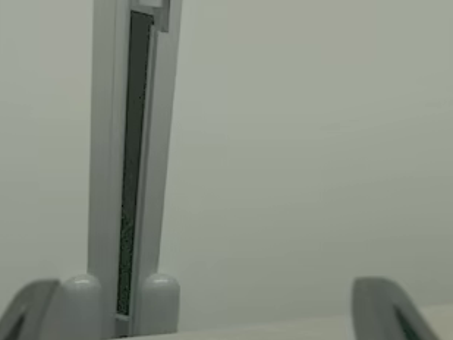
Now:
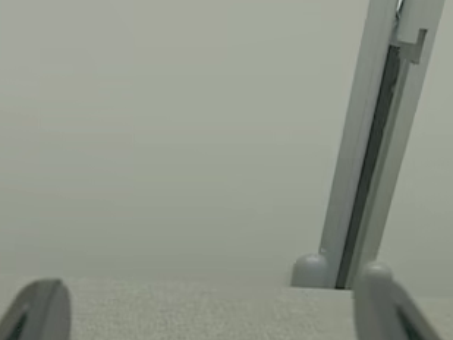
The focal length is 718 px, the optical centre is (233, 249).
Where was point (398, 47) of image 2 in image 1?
[144, 13]
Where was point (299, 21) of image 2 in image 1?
out of view
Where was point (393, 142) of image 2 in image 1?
[154, 130]
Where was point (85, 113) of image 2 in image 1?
out of view
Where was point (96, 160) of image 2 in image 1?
out of view
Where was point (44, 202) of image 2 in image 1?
out of view
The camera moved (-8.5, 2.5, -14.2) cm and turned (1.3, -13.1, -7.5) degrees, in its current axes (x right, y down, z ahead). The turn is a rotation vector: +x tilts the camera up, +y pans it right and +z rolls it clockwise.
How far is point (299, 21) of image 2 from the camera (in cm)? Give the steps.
Same point in image 1: out of view, so can't triangulate
Estimated depth ~ 71.6 cm
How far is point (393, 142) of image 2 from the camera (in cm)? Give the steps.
Same point in image 1: (154, 130)
Lens distortion: small
Without the rotation = (154, 130) rotated by (-1.3, 13.1, 7.5) degrees = (334, 148)
Parallax in x = 334 - 393 = -59 px
Pixels from centre = 334 - 233 = 101 px
Depth = (focal length * move right - pixels from centre * move ahead) / parallax = (718 * (-8.5) - 101 * (-14.2)) / (-59) = (-6103 - (-1434.2)) / (-59) = -4668.8 / (-59) = 79.1 cm
